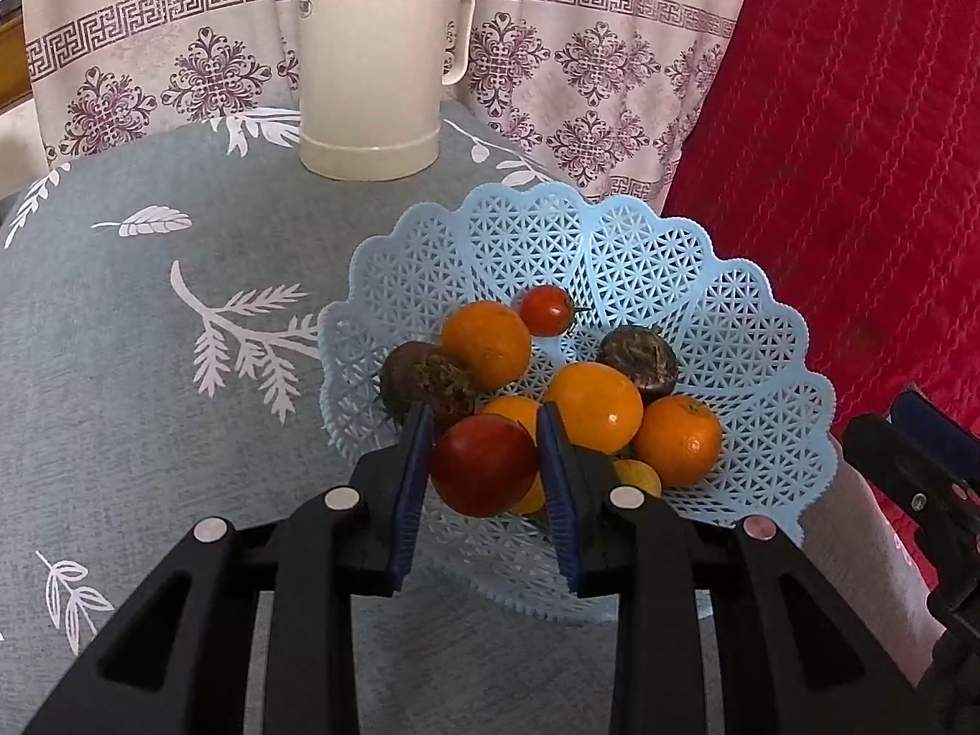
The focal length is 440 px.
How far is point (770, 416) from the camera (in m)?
0.167
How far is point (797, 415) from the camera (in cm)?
15.3
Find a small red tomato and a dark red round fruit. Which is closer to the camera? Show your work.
Small red tomato: pixel (545, 310), depth ≈ 21.7 cm
Dark red round fruit: pixel (483, 468), depth ≈ 10.8 cm
Compare the depths: 10.8 < 21.7
Closer: dark red round fruit
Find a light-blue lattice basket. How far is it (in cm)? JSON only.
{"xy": [630, 223], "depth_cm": 24.0}
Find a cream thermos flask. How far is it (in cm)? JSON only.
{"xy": [378, 51], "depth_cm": 27.7}
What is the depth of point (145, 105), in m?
0.388
